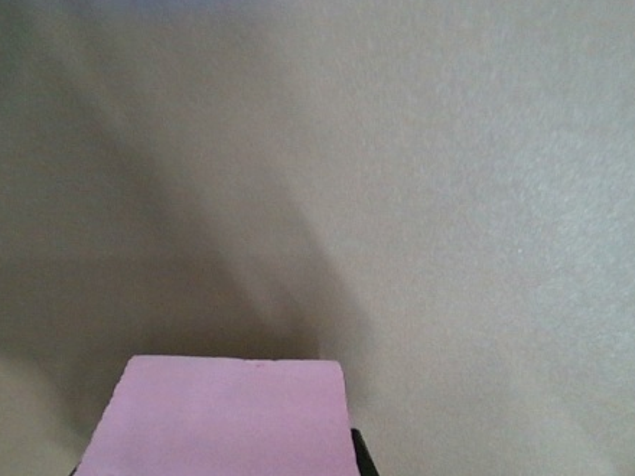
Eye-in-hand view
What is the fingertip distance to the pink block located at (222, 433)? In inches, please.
About 1.3 in.
